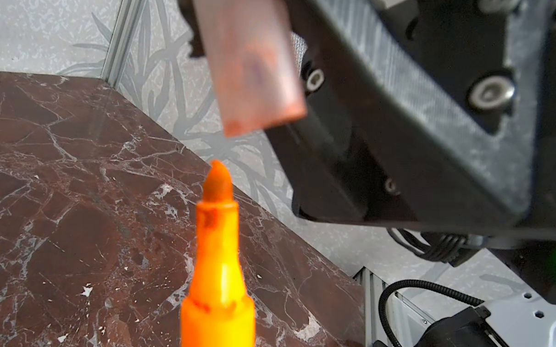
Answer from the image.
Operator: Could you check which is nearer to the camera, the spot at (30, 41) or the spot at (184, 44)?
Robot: spot at (30, 41)
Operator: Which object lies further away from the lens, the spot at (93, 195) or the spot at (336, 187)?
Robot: spot at (93, 195)
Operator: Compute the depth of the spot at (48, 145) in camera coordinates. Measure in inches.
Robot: 15.1
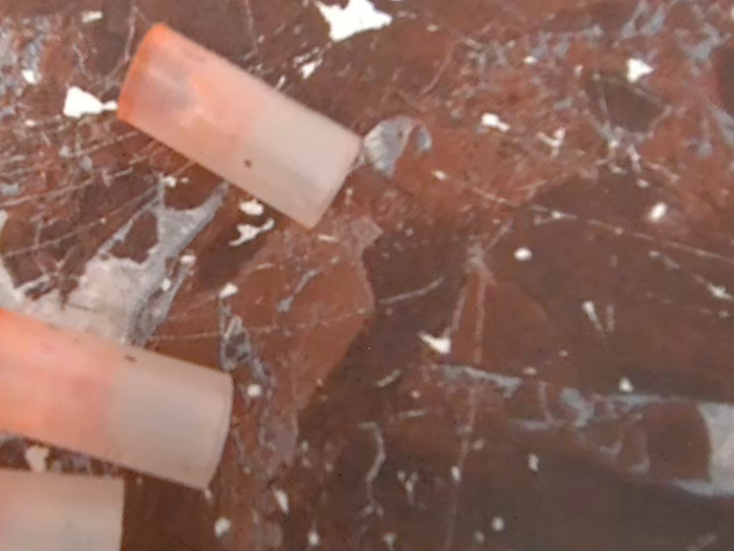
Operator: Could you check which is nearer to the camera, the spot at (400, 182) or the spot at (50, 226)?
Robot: spot at (50, 226)
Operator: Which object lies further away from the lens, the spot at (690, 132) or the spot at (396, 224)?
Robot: spot at (690, 132)
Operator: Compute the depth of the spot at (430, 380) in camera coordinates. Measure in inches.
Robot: 4.7
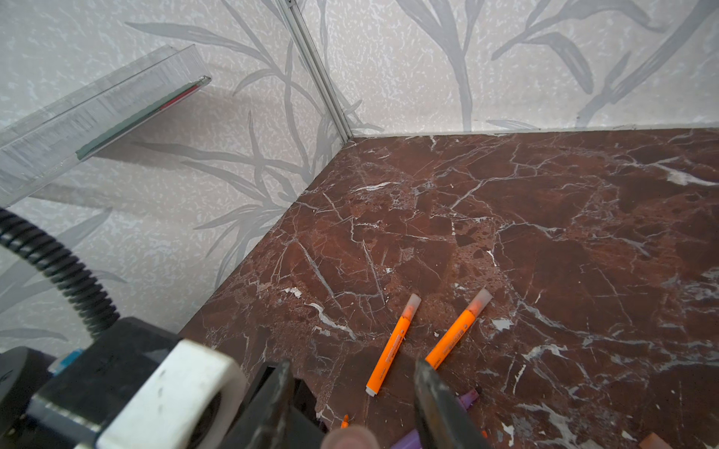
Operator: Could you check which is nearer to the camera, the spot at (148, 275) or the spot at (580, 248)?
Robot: spot at (580, 248)
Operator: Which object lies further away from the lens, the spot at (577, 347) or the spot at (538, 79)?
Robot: spot at (538, 79)
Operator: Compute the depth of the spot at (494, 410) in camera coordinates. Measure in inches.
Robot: 10.2
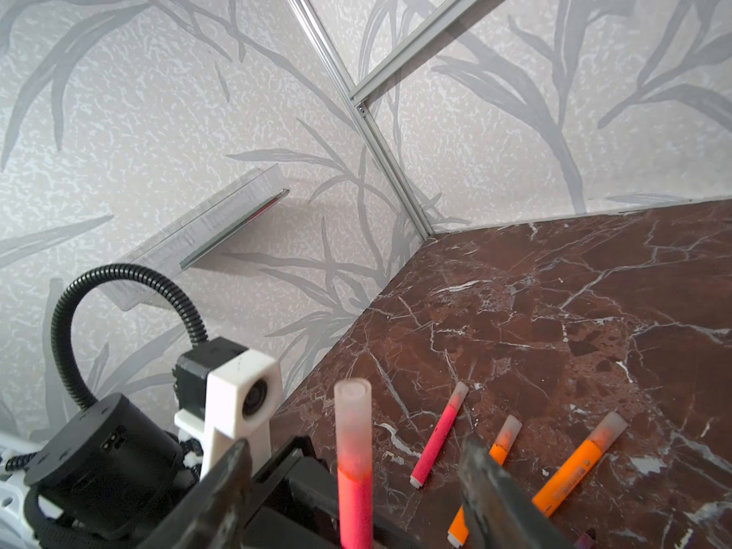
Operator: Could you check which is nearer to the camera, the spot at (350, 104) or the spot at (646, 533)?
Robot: spot at (646, 533)
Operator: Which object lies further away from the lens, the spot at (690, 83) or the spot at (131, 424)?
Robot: spot at (690, 83)
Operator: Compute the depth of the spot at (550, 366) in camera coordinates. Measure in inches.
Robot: 15.1
